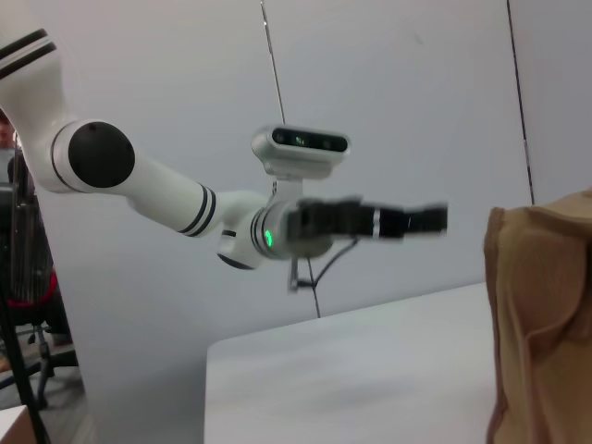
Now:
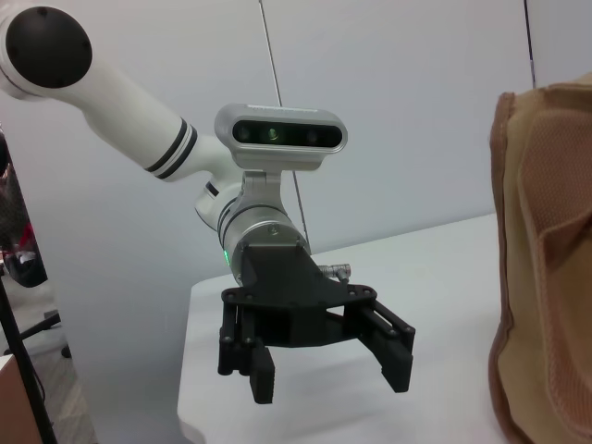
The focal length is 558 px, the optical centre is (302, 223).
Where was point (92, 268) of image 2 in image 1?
[115, 328]
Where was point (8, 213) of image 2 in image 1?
[26, 265]
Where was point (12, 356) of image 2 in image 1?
[25, 407]
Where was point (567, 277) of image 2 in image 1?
[549, 371]
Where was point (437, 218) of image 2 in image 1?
[440, 284]
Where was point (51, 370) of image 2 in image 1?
[54, 418]
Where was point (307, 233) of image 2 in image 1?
[317, 296]
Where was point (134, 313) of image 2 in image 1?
[152, 371]
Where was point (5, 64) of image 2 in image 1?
[67, 165]
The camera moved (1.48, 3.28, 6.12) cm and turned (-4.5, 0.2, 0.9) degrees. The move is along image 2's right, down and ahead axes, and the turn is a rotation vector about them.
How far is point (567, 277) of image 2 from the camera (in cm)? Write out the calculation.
In image 1: (549, 371)
Lens distortion: small
With the camera's turn undone = (549, 371) rotated by (4.5, -0.2, -0.9) degrees = (544, 321)
Disparity in y = 321 − 277 = 44 px
Pixels from centre = 321 − 223 = 98 px
Depth = (focal length × move down − pixels from centre × move ahead) / disparity = (558 × 3.28 − 98 × 6.12) / 44 = (1830.24 − 599.76) / 44 = 1230.48 / 44 = 28.0 cm
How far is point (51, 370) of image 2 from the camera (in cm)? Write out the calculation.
In image 1: (54, 418)
Lens distortion: small
With the camera's turn undone = (54, 418) rotated by (4.5, -0.2, -0.9) degrees = (60, 374)
Disparity in x = 60 − 51 = 9 px, too small to triangulate
Depth by eye ≈ 258.9 cm
